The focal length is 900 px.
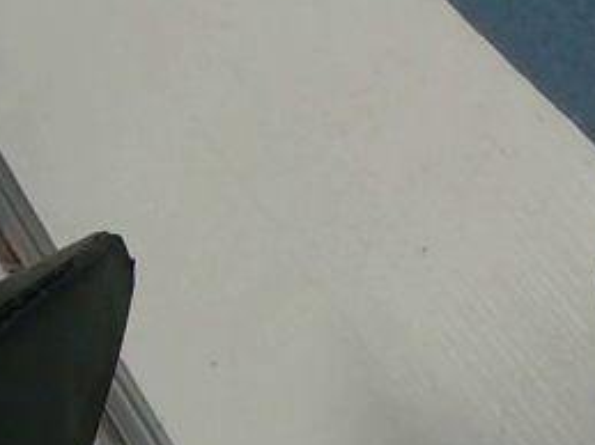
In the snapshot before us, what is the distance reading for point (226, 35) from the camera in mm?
388

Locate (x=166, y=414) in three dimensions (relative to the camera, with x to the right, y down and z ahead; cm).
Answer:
(-5.3, 7.8, 38.4)

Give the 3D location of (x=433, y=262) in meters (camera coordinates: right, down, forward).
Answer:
(0.049, 0.014, 0.323)

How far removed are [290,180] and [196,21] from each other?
0.296 ft

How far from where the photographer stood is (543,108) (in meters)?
0.30

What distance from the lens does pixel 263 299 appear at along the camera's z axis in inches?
14.29

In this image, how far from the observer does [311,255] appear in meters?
0.35

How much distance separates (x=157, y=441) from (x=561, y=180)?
0.653 ft

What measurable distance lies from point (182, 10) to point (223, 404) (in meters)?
0.17

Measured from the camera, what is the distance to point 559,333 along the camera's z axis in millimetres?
294

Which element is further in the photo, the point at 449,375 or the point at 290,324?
the point at 290,324

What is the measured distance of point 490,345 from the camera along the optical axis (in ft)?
1.01

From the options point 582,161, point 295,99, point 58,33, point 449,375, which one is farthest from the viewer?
point 58,33

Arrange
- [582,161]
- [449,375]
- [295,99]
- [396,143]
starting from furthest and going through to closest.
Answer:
[295,99], [396,143], [449,375], [582,161]

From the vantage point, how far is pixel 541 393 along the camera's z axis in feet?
0.97

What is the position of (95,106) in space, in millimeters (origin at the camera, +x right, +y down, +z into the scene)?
(-92, -54, 427)

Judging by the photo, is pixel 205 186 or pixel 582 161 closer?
pixel 582 161

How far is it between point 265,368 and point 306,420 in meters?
0.03

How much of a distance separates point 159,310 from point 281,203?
0.07 meters

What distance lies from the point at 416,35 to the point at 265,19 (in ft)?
0.24

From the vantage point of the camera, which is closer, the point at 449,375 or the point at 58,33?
the point at 449,375

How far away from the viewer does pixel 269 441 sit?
1.164 ft

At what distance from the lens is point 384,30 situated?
0.34m
